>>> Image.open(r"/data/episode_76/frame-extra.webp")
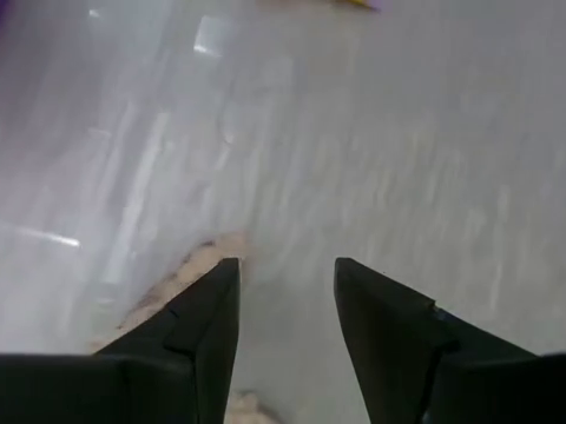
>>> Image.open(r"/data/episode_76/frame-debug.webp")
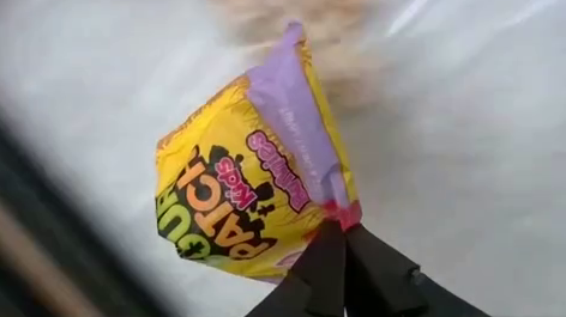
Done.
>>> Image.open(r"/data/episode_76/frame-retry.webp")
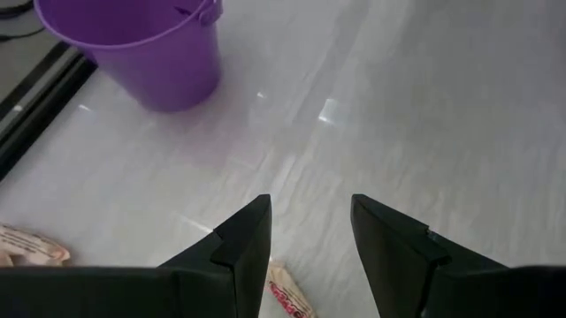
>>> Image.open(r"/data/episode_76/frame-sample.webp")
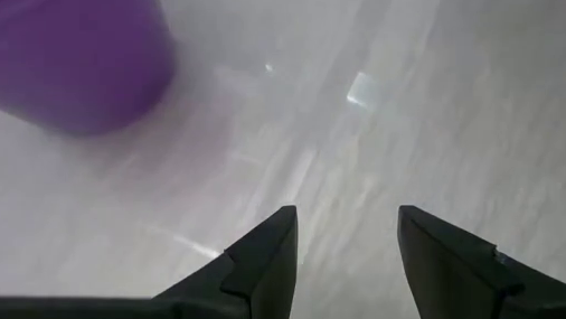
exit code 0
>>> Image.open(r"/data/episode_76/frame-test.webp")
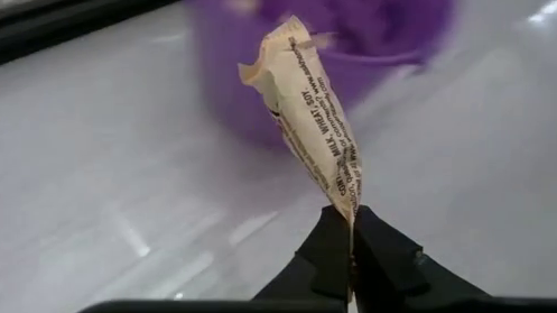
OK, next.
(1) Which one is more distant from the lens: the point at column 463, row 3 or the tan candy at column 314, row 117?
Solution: the point at column 463, row 3
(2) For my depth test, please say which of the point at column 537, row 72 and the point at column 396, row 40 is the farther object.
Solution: the point at column 537, row 72
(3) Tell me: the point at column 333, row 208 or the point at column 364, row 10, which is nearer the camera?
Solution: the point at column 333, row 208
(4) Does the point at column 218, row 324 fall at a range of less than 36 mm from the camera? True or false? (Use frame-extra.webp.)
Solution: false
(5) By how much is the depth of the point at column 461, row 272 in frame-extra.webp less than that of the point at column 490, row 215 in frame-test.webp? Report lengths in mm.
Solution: 57 mm
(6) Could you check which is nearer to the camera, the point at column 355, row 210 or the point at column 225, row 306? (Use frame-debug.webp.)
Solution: the point at column 355, row 210
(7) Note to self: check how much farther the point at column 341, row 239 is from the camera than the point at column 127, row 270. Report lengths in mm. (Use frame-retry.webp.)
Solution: 235 mm
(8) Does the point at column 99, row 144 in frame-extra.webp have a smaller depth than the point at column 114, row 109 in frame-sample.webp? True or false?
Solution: true
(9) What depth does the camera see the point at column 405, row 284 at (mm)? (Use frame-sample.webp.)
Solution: 201 mm
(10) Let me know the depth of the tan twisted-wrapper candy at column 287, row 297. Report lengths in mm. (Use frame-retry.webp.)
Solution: 242 mm
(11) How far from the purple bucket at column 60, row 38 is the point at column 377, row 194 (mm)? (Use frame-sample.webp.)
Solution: 178 mm
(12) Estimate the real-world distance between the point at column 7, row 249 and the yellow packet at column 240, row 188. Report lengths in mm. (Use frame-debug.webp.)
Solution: 158 mm
